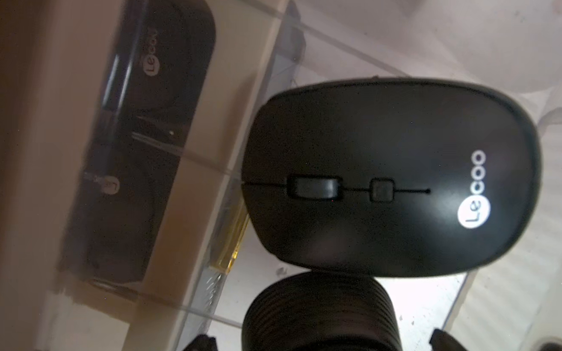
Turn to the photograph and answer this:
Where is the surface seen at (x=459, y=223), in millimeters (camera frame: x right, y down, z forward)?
(55, 14, 80)

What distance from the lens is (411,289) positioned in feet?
0.632

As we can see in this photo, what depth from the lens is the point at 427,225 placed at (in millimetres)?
82

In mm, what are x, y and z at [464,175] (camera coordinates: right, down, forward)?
(55, 0, 79)

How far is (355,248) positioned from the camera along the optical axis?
0.289 feet

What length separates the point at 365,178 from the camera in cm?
8.5

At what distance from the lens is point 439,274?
0.084 meters

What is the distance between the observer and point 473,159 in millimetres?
78

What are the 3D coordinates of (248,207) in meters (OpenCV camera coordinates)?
(-0.010, 0.010, 0.095)

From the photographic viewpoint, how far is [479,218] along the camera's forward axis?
0.079m

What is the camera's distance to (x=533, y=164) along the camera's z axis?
0.249 ft

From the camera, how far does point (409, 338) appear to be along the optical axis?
0.644 feet
